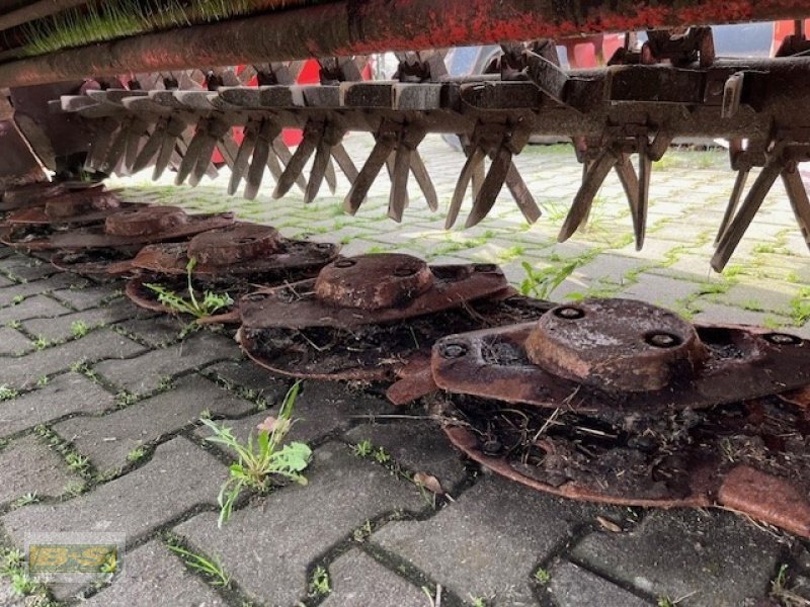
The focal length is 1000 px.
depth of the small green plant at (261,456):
99.7 cm
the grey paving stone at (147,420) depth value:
111.6 cm
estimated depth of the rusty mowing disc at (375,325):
119.3 cm
